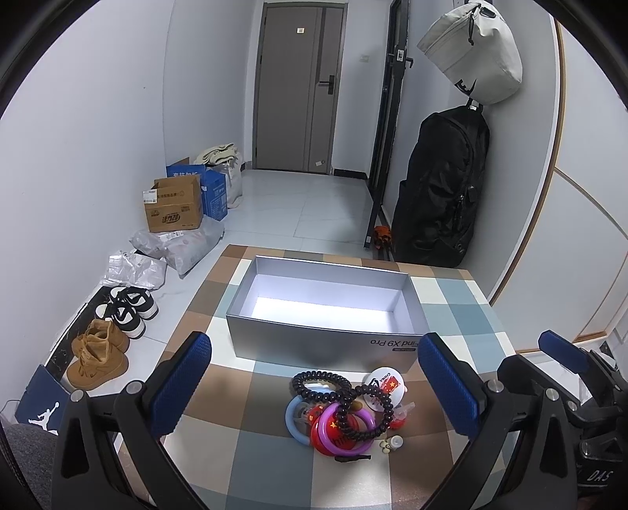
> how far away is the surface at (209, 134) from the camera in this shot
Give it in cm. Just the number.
147.1
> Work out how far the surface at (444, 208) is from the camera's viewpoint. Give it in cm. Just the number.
47.5
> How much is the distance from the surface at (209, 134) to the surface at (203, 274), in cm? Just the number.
116.6
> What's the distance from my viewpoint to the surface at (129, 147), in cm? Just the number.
73.1
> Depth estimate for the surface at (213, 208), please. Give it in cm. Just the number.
123.4
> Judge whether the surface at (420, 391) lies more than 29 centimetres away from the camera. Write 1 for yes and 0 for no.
0
